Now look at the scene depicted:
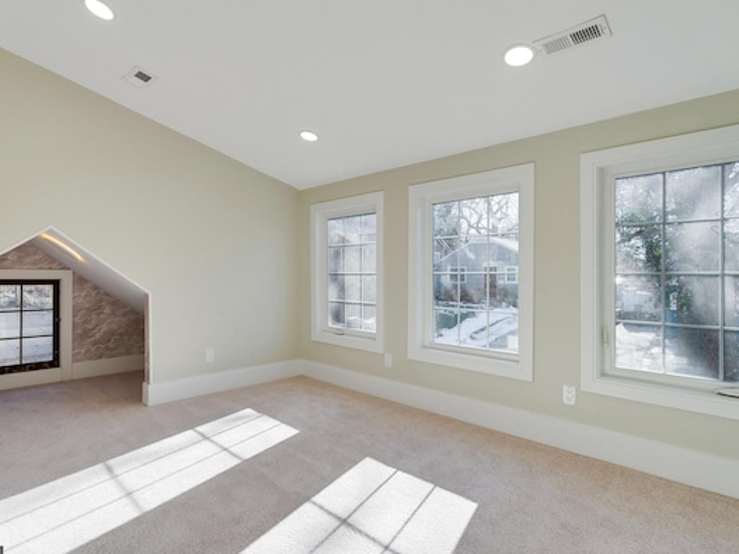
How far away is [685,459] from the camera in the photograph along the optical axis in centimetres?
243

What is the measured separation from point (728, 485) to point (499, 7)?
2784 mm

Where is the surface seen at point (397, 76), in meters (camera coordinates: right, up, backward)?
(0.17, 1.26, -2.59)

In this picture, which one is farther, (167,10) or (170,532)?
(167,10)

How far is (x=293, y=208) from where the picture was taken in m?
4.87

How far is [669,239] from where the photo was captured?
260 cm

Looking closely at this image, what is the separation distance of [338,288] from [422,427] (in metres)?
1.92

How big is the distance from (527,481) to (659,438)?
0.85 metres

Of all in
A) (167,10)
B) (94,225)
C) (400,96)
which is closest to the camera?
(167,10)

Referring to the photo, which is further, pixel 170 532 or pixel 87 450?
pixel 87 450

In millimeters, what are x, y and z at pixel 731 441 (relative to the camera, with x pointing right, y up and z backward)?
(1980, -900, -2324)

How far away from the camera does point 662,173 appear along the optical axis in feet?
8.63

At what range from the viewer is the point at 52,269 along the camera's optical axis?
4526mm

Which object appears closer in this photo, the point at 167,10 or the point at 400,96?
the point at 167,10

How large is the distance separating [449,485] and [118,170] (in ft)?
11.8

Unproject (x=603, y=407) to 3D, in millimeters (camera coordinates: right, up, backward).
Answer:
(1519, -848, -2725)

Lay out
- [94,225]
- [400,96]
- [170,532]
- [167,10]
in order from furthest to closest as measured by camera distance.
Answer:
[94,225], [400,96], [167,10], [170,532]

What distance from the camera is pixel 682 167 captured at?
8.38 feet

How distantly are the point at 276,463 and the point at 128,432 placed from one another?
1330mm

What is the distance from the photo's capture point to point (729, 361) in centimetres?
242

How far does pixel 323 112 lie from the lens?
10.3 ft

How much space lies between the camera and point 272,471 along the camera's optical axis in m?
2.48

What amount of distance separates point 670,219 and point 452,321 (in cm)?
169
